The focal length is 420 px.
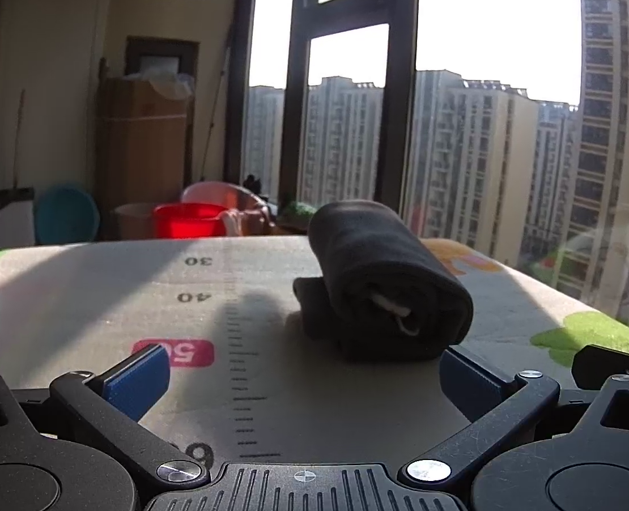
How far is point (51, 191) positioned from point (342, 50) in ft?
5.108

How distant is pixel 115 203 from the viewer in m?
1.949

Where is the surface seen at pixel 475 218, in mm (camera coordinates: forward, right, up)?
(1287, 514, 116)

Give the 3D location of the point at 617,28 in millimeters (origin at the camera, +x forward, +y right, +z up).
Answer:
(819, 843, 617)

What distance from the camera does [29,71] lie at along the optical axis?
5.463 ft

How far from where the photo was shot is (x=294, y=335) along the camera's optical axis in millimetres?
319

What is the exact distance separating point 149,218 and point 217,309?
1.495 metres

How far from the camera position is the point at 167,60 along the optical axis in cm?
214.1

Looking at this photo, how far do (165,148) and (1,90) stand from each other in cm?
97.6

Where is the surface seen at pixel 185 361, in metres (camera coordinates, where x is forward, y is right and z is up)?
(0.266, -0.085, -0.070)

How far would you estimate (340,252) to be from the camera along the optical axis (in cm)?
28.4

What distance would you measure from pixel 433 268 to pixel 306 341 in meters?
0.106

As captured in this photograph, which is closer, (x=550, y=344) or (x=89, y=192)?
(x=550, y=344)

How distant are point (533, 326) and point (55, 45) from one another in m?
2.353

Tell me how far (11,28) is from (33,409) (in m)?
2.410

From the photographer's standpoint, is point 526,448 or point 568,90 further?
point 568,90

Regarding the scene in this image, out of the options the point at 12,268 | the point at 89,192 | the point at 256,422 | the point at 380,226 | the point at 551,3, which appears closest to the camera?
the point at 256,422

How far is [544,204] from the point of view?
3.613 ft

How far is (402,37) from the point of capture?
1.293 meters

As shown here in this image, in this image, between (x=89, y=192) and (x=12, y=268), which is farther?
(x=89, y=192)

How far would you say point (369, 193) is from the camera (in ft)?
5.267

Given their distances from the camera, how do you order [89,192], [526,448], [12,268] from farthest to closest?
[89,192] > [12,268] > [526,448]

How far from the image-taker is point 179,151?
2.099 m
